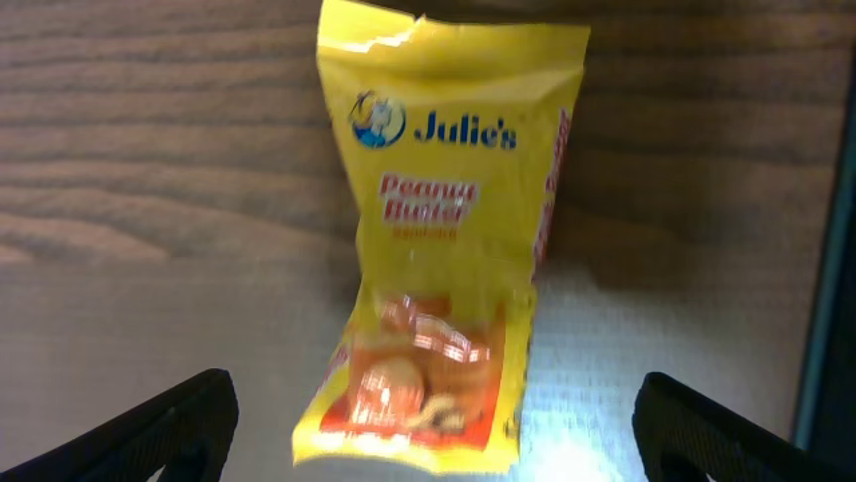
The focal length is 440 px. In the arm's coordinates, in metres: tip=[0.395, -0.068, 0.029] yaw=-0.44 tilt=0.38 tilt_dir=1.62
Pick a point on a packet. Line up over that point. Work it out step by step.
Packet: at (450, 94)
Going straight down, the gripper lands at: (436, 372)
Gap right in the picture ~ 0.002 m
Gap up in the picture ~ 0.066 m
Picture right, in the arm's axes = (cos(yaw), sin(yaw)) = (cos(-0.44), sin(-0.44)) = (0.905, -0.426)
Picture up, in the arm's axes = (-sin(yaw), cos(yaw)) = (0.426, 0.905)
Move = gap right * picture right + gap up * picture up = 0.002 * (0.905, -0.426) + 0.066 * (0.426, 0.905) = (0.030, 0.059) m
Goal = tip + move = (0.395, -0.068) + (0.030, 0.059) = (0.425, -0.009) m
Length of the move = sqrt(0.030**2 + 0.059**2) = 0.066 m
Lined up already (within 0.02 m)? 0.066 >= 0.02, so no
